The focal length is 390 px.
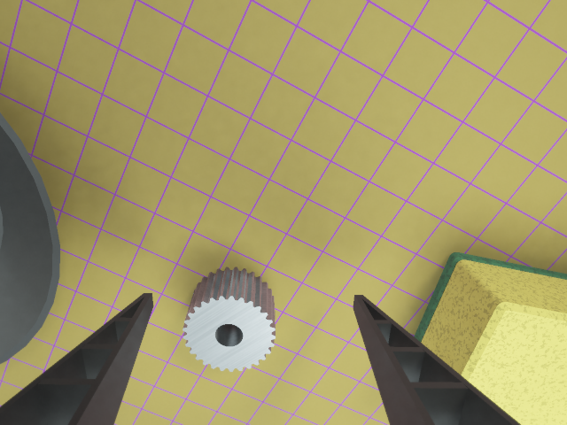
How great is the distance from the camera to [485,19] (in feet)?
0.47

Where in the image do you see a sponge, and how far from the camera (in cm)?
(533, 339), 14.6 cm

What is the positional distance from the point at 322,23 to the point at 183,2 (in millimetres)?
50

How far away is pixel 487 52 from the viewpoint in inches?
5.82

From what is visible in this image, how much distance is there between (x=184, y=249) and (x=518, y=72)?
0.15 meters

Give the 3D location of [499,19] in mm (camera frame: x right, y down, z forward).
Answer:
(76, -68, 144)

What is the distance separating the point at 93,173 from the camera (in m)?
0.16

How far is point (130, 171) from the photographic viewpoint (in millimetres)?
158

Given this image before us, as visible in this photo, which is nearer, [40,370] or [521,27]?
[521,27]

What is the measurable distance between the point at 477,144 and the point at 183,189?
120mm

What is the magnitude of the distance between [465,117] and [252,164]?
3.33 inches

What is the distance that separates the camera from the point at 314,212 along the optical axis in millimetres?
168

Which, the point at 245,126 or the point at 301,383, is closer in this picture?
the point at 245,126

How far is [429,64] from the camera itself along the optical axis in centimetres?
14.8

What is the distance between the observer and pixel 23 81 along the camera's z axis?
143 millimetres

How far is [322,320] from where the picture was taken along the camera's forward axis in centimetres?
18.9

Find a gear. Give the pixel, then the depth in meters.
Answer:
[230, 306], 0.156 meters

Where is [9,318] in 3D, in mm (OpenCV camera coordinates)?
(-122, 47, 162)
